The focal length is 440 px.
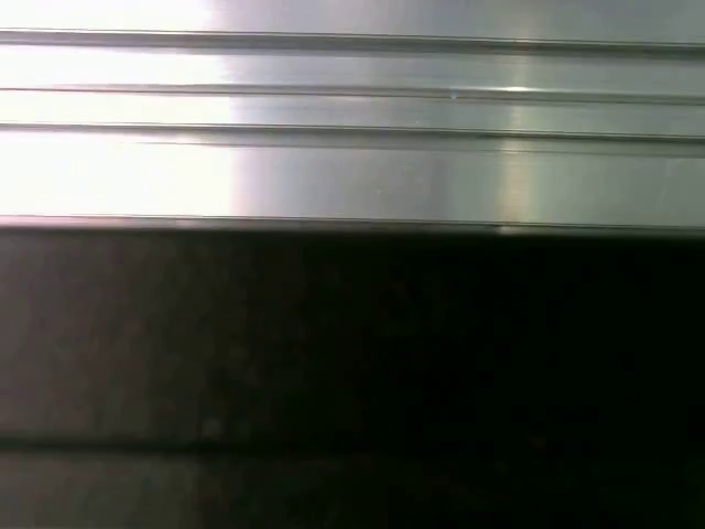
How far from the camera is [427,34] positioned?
7.11 inches

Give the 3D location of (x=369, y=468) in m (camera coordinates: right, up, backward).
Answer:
(0.007, -0.080, -0.174)

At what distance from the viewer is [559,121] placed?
0.606 feet

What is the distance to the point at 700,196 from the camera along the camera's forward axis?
0.183 m

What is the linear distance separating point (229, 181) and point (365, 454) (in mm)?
128

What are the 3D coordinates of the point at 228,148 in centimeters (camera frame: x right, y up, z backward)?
(-5.3, 5.3, -18.9)

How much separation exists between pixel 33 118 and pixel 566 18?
230 millimetres

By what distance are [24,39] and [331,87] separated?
13.0 cm

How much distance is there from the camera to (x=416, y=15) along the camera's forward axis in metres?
0.180

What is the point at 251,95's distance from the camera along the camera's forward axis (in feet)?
0.608

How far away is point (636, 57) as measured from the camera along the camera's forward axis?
7.08 inches

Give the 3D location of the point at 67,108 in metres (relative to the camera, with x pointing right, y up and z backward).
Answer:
(-0.122, 0.070, -0.186)

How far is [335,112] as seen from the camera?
187 mm

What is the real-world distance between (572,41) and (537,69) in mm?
18

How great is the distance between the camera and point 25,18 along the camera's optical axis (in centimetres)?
18.0

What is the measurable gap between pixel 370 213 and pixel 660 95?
0.432 feet

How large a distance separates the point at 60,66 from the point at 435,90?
0.522 ft

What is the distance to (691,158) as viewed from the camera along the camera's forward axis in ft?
0.600
